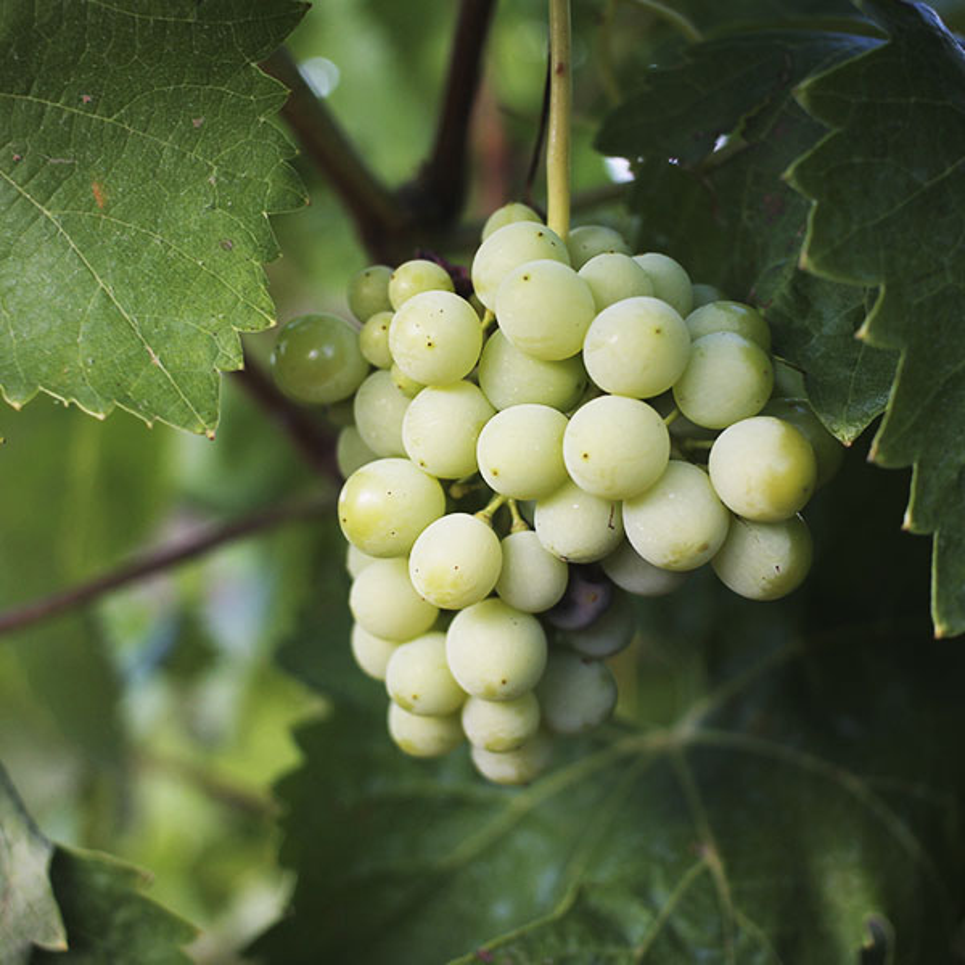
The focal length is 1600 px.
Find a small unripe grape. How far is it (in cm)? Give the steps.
Pixel: (317, 359)
Endpoints: (272, 351), (367, 369)
Apparent span = √((367 - 272)² + (369 - 351)²) = 97 px
Actual span ≈ 1.6 cm
Distance = focal length × actual span / apparent span = 1600 × 1.6 / 97 = 26.4 cm
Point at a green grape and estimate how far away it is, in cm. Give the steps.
Pixel: (388, 505)
Endpoints: (343, 531), (436, 480)
Apparent span = √((436 - 343)² + (531 - 480)²) = 106 px
Actual span ≈ 1.6 cm
Distance = focal length × actual span / apparent span = 1600 × 1.6 / 106 = 24.2 cm
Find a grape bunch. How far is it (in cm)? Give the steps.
Pixel: (547, 475)
Endpoints: (388, 726), (677, 267)
Apparent span = √((677 - 388)² + (726 - 267)²) = 542 px
Actual span ≈ 8.3 cm
Distance = focal length × actual span / apparent span = 1600 × 8.3 / 542 = 24.5 cm
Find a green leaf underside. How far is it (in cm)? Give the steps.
Pixel: (751, 201)
Endpoints: (690, 50), (851, 439)
Apparent span = √((851 - 690)² + (439 - 50)²) = 421 px
Actual span ≈ 7.2 cm
Distance = focal length × actual span / apparent span = 1600 × 7.2 / 421 = 27.4 cm
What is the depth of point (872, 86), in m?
0.24
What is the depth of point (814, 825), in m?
0.34
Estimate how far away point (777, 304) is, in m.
0.26
